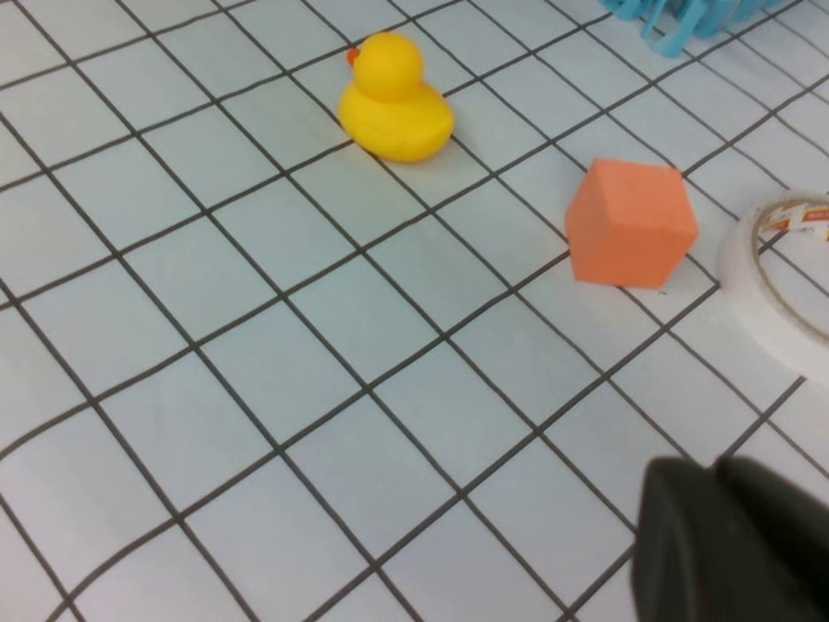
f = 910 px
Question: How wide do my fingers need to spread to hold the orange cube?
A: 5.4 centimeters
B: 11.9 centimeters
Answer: A

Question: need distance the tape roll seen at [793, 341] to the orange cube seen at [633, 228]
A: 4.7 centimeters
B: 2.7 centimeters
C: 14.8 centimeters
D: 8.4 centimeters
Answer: D

